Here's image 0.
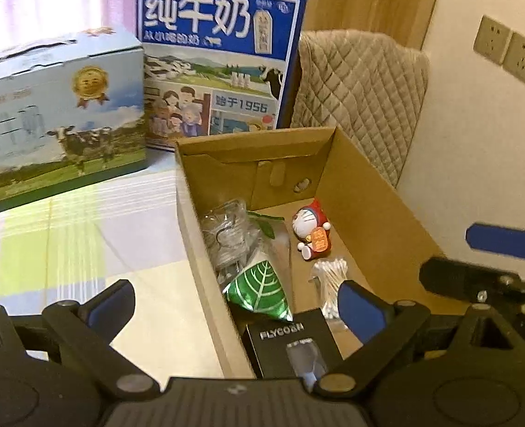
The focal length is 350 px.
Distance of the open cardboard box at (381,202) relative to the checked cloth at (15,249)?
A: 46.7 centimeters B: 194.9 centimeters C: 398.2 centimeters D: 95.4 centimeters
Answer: A
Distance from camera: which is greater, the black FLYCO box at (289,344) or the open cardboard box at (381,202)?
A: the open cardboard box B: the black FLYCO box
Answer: A
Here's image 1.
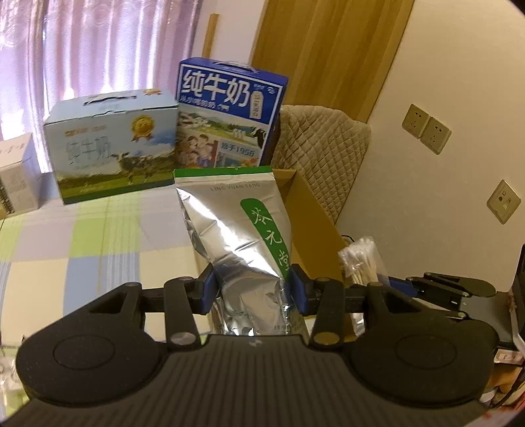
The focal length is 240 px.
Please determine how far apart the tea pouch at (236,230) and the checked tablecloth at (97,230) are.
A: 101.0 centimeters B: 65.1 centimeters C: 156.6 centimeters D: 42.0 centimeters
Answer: D
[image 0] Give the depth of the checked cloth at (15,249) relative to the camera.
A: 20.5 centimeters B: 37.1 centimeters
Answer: B
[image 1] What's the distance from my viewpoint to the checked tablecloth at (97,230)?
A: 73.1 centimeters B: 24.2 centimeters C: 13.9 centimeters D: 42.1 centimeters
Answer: D
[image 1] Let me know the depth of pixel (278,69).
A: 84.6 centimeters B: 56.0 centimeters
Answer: B
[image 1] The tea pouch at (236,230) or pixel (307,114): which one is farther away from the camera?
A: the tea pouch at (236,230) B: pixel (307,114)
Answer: B
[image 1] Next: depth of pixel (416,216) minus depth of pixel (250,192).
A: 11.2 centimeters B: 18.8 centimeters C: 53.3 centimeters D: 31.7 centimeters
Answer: C
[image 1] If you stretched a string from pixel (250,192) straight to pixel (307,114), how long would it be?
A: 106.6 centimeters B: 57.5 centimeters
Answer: B
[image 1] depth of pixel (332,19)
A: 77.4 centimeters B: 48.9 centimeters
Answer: B
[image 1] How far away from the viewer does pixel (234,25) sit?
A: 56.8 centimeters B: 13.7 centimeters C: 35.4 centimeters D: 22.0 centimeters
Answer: A
